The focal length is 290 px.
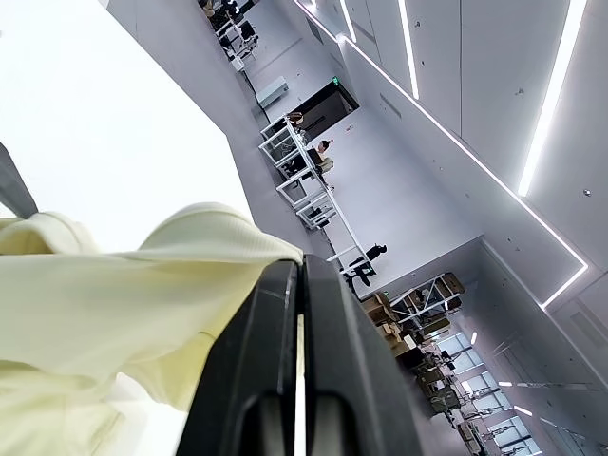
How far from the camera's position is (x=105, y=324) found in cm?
12.5

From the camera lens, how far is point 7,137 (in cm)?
24.7

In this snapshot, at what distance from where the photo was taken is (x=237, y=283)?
113 millimetres

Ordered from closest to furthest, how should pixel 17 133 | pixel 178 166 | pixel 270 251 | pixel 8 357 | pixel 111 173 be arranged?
pixel 270 251 < pixel 8 357 < pixel 17 133 < pixel 111 173 < pixel 178 166

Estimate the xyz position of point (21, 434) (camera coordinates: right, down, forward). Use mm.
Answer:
(-160, 108, 158)

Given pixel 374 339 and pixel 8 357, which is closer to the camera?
pixel 374 339

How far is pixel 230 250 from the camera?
0.11 metres

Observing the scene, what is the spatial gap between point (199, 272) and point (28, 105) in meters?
0.33

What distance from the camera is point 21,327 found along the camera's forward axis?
0.12 m

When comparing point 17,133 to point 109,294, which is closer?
point 109,294

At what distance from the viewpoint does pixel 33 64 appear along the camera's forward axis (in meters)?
0.32

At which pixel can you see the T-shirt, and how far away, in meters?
[115,295], 0.120 meters

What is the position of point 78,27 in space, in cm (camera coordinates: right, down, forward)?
(-35.4, -34.2, 44.5)

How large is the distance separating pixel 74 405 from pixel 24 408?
1.24 inches

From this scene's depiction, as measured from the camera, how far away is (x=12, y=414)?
0.516 ft

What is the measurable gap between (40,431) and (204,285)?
159 millimetres

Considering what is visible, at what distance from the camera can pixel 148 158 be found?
1.449 feet

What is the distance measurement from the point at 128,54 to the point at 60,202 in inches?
18.58
